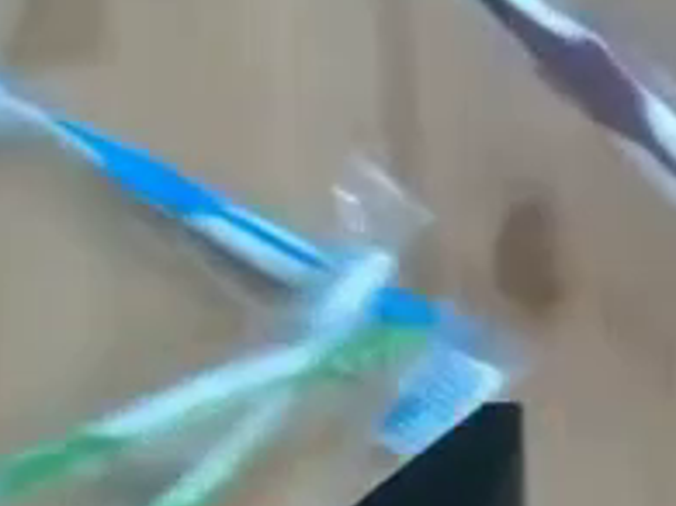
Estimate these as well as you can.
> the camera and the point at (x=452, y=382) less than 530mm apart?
yes
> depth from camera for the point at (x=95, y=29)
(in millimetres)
361mm
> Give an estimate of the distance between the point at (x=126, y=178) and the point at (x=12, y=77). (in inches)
2.7in
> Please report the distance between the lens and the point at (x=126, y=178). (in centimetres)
31.7cm
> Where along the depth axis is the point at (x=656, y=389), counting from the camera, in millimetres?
265mm
